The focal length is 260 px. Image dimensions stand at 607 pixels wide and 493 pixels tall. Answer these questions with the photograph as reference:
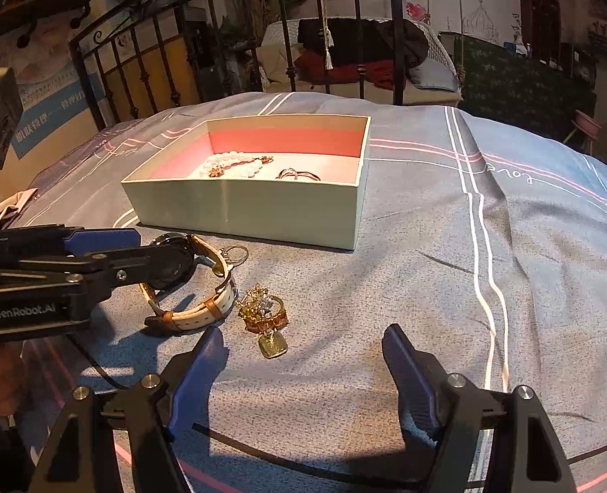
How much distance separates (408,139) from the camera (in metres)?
0.293

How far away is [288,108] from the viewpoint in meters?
0.404

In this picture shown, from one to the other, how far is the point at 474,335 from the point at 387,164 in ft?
0.639

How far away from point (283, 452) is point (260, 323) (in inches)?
2.62

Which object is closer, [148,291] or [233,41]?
[148,291]

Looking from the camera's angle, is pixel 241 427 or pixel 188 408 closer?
pixel 188 408

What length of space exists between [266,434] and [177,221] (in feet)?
0.566

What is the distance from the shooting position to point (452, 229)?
0.172 metres

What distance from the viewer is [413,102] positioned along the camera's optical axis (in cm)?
109.8

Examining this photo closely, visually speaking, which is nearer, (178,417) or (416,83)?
(178,417)

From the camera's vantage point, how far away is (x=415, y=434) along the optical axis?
7.9 centimetres

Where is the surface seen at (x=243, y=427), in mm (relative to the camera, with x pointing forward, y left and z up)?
(88, 25, -74)

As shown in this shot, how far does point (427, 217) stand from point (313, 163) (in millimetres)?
137

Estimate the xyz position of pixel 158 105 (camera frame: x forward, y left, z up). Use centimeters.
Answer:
(82.3, 57.1, 56.9)

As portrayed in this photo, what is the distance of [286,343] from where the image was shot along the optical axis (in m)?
0.125

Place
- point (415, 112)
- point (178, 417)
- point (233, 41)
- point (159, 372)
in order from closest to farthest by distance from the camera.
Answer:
point (178, 417) < point (159, 372) < point (415, 112) < point (233, 41)

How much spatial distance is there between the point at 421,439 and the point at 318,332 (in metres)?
0.073

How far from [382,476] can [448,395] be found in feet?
0.146

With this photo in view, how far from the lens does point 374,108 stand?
0.383 meters

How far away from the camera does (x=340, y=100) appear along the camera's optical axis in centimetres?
40.6

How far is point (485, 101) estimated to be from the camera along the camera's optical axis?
1.581m

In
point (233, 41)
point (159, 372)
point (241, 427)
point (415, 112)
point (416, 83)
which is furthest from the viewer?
point (233, 41)

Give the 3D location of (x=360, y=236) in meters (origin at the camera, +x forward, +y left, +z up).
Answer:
(0.180, -0.039, 0.007)
